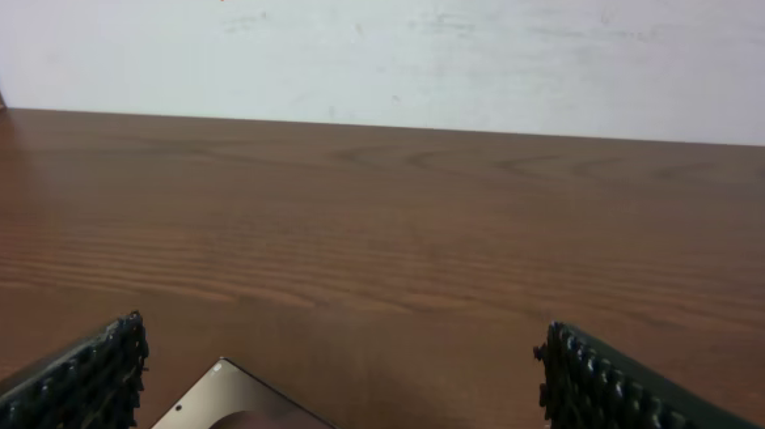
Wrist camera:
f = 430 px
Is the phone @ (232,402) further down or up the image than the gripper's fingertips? Down.
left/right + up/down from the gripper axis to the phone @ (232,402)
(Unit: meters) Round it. 0.07m to the left; 0.14m down.
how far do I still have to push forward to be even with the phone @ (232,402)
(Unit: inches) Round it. 4in.
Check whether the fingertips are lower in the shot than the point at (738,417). No.
